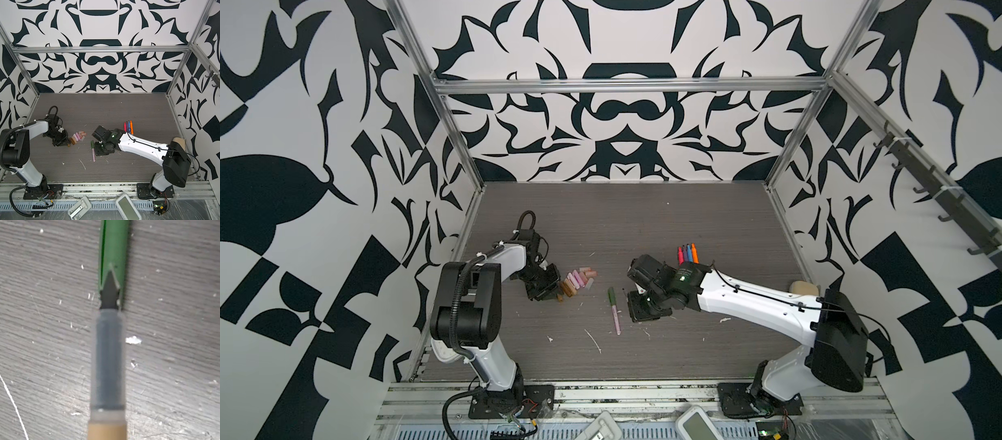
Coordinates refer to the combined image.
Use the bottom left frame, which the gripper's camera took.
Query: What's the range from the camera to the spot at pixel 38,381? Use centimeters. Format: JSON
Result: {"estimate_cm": 20.9}
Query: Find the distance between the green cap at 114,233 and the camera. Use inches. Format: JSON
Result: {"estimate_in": 6.8}
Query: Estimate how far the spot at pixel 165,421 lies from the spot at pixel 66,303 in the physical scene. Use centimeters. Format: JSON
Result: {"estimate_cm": 9.9}
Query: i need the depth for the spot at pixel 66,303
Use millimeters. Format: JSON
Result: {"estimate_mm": 198}
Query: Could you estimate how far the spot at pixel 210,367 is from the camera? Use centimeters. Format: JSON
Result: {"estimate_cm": 17.0}
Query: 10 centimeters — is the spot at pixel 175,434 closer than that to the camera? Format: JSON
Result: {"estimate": false}
